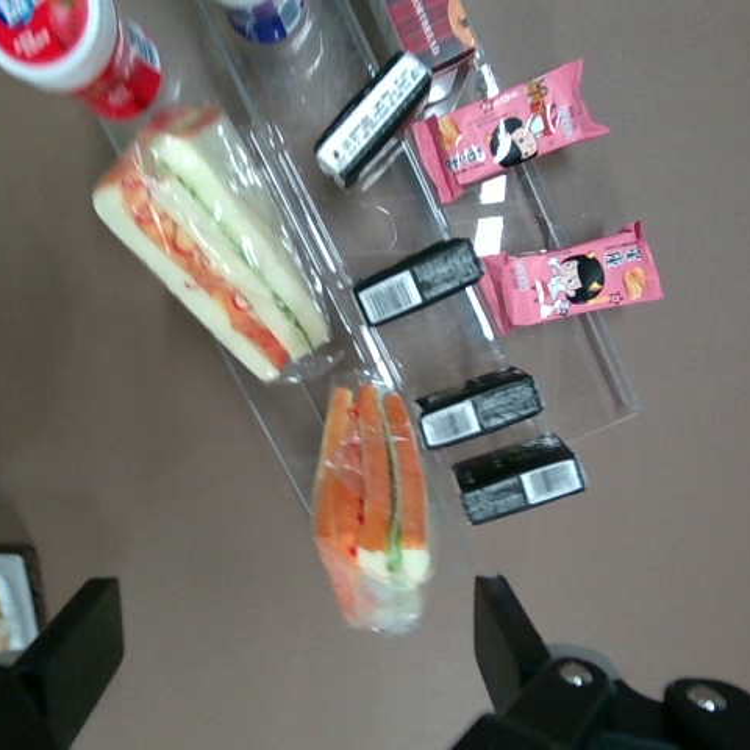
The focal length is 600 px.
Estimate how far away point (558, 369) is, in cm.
49.0
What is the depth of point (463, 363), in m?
0.490
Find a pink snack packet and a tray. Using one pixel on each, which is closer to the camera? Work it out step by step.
Pink snack packet: pixel (467, 144), depth ≈ 40.0 cm
Tray: pixel (280, 92), depth ≈ 44.6 cm
Depths: 40.0 < 44.6
Answer: pink snack packet
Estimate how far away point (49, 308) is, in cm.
49.7
